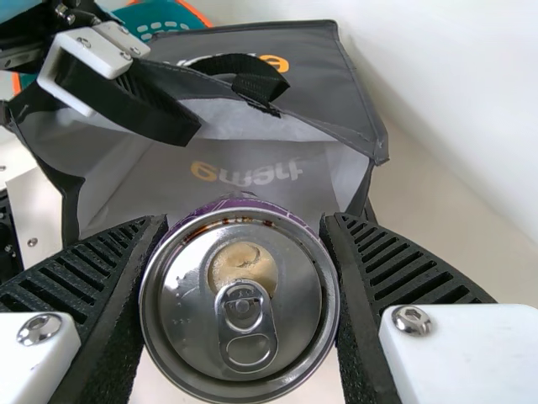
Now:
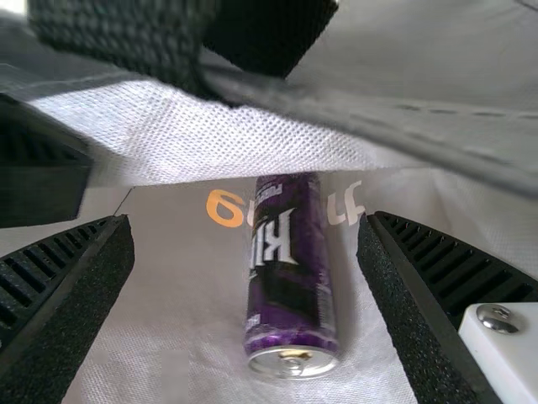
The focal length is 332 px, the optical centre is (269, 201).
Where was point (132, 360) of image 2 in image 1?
hidden
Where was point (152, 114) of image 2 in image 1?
[225, 111]
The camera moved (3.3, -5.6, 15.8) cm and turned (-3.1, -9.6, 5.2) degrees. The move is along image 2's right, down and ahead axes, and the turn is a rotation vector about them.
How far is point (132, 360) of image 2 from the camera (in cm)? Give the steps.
Match in image 1: hidden, so can't triangulate
Depth by eye ≈ 18.8 cm
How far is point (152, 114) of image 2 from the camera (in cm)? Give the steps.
Match in image 1: (225, 111)
Lens distortion: small
Without the rotation = (225, 111) rotated by (3.1, 9.6, -5.2) degrees = (272, 94)
Disparity in x = 272 - 152 = 120 px
Pixels from centre = 272 - 269 = 3 px
Depth = (focal length * move right - pixels from centre * move ahead) / disparity = (332 * 3.3 - 3 * 15.8) / 120 = (1095.6 - 47.4) / 120 = 1048.2 / 120 = 8.7 cm
